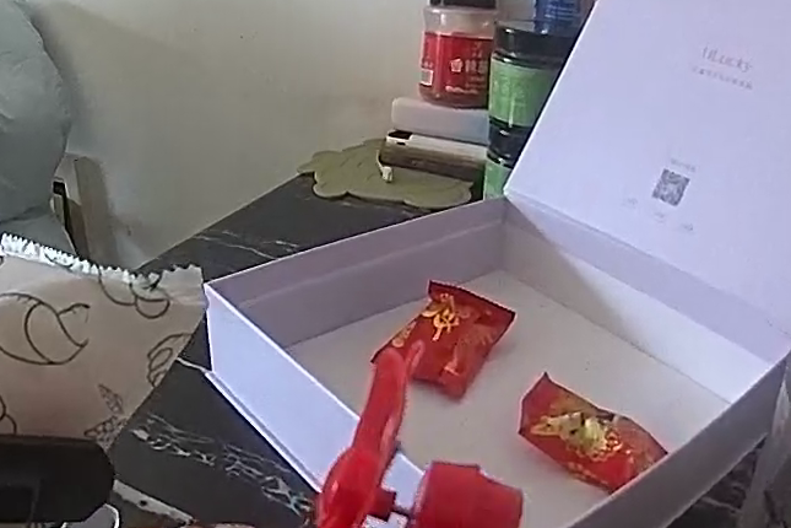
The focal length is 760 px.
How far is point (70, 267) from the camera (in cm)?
16.1
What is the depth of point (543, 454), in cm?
35.0
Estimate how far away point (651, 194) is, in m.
0.40
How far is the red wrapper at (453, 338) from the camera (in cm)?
41.3
